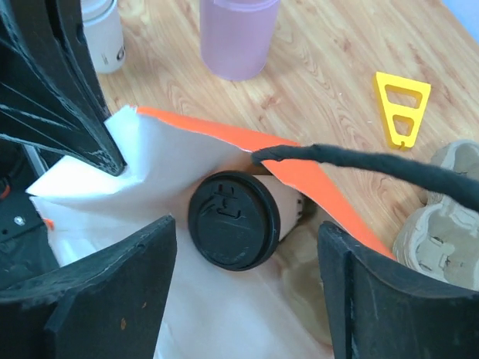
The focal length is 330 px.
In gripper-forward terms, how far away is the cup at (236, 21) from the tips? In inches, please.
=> 12.6 inches.
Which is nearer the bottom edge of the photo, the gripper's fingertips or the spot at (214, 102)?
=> The gripper's fingertips.
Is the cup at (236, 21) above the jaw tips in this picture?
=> Yes.
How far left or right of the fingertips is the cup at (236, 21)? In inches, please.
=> Left by 0.9 inches.
